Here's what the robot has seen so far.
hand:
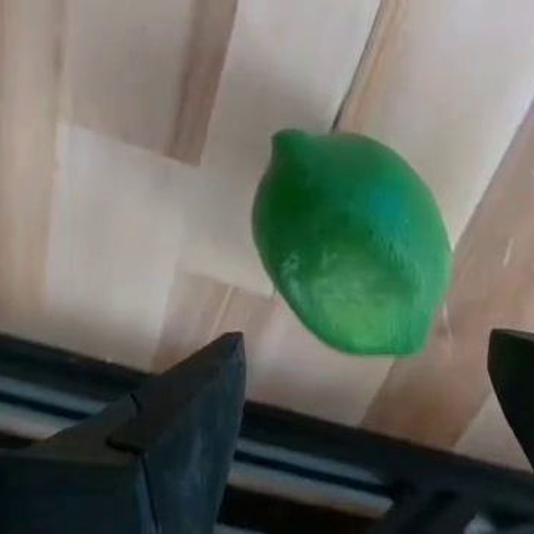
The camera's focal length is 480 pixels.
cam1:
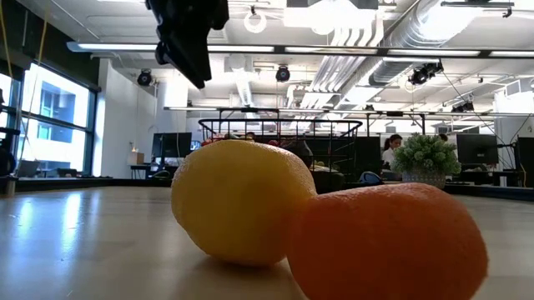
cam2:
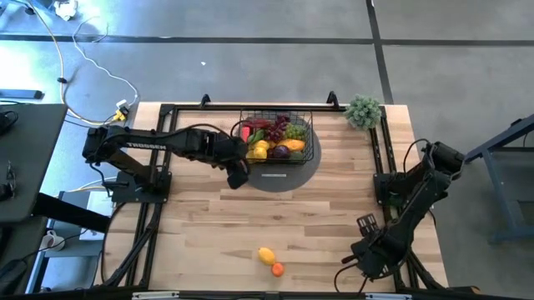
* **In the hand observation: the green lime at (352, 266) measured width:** 53 mm
